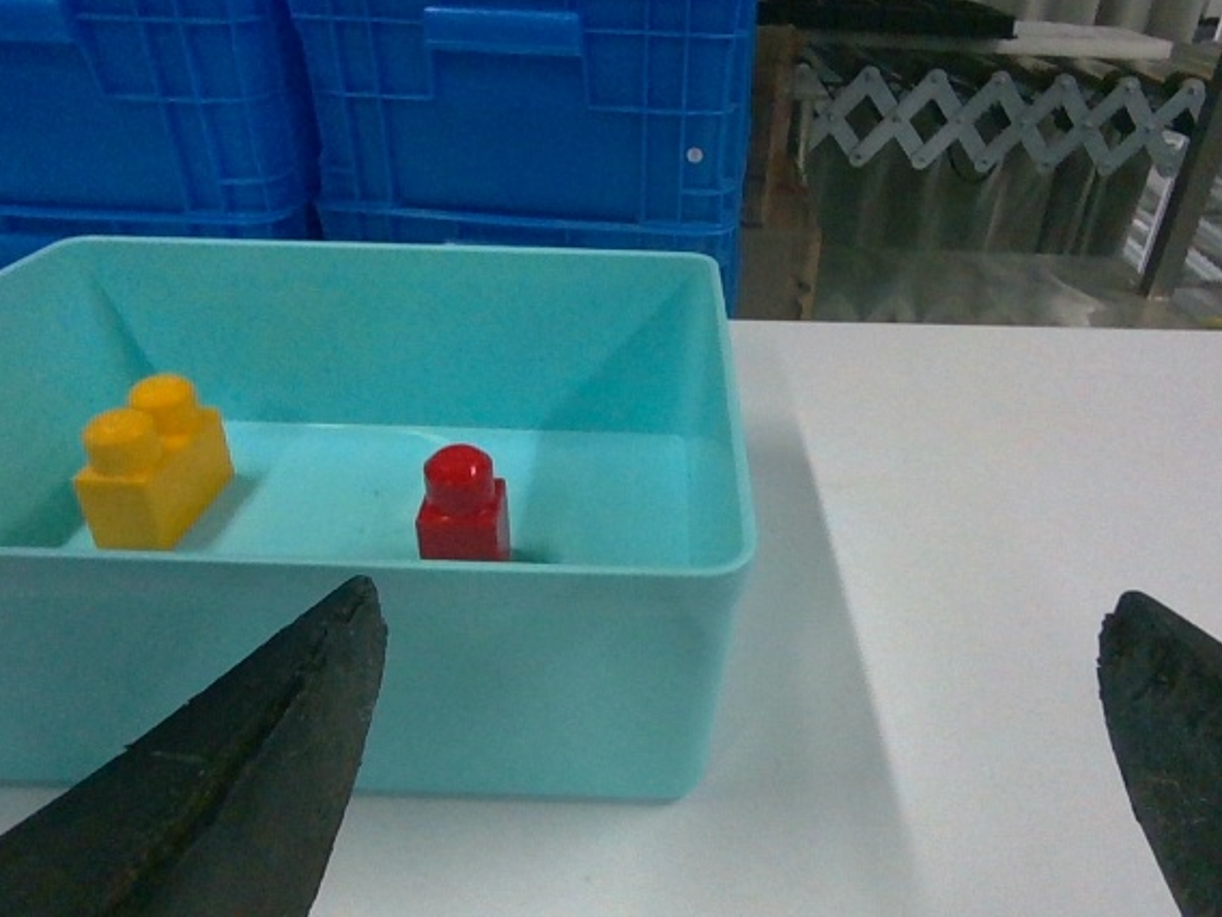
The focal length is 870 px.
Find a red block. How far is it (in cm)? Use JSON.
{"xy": [461, 509], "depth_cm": 31.8}
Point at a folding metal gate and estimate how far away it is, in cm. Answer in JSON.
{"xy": [973, 123], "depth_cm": 142.3}
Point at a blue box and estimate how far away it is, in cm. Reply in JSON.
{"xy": [498, 681], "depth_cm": 22.9}
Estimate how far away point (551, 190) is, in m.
0.614
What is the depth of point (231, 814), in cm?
6.8
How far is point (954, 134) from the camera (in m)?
1.436
